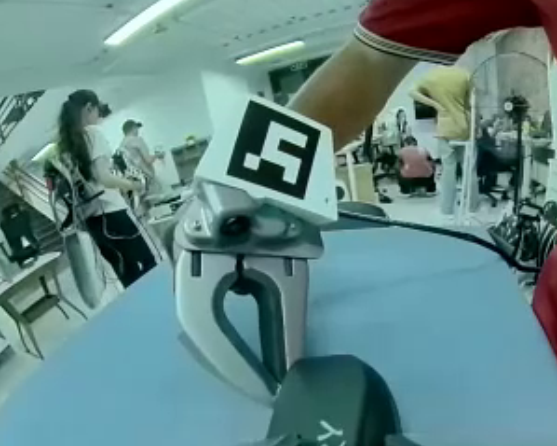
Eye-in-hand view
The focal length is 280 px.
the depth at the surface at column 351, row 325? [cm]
roughly 25.5 centimetres
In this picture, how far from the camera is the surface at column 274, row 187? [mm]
roughly 177 millimetres
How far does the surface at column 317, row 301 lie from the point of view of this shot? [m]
roughly 0.317 metres
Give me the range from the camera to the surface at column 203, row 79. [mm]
roughly 5030 millimetres
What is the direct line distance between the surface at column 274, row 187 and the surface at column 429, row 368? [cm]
roughly 17.6 centimetres
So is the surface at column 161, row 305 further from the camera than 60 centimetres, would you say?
nope
